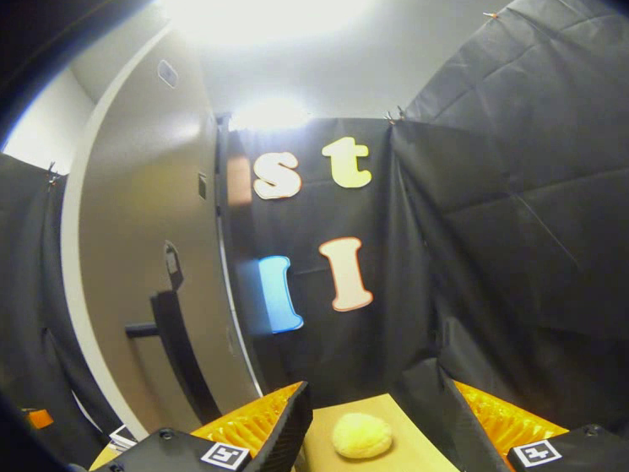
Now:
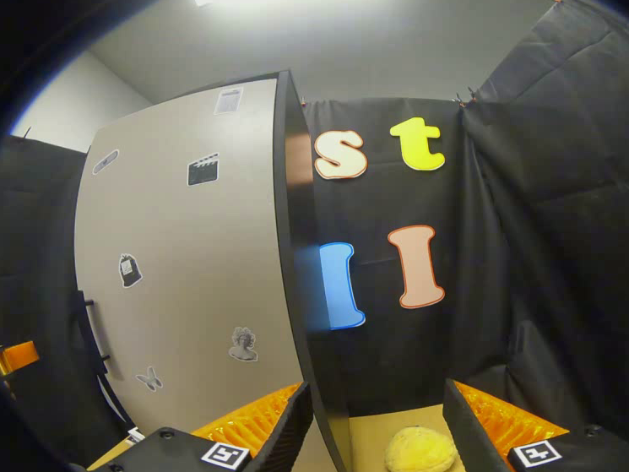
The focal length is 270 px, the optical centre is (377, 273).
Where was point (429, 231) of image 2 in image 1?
[356, 242]
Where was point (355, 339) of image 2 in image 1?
[296, 340]
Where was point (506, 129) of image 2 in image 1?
[426, 148]
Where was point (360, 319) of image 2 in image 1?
[298, 322]
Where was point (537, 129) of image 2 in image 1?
[450, 148]
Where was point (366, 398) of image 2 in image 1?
[312, 394]
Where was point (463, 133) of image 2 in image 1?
[390, 150]
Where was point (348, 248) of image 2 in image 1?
[284, 260]
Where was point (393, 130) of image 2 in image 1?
[325, 150]
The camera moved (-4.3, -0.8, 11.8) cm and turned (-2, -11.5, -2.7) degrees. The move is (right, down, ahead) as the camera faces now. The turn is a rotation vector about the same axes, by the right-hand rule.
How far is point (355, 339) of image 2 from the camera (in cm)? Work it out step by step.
In image 1: (296, 340)
Lens distortion: too large to triangulate
Estimated depth ≈ 83.5 cm
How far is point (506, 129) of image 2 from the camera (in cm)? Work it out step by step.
In image 1: (426, 148)
Lens distortion: too large to triangulate
Estimated depth ≈ 65.5 cm
